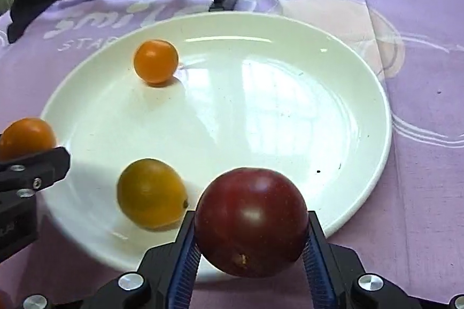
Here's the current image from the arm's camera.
[INFO] the dark red plum at 251,222 physical width: 3.6 centimetres
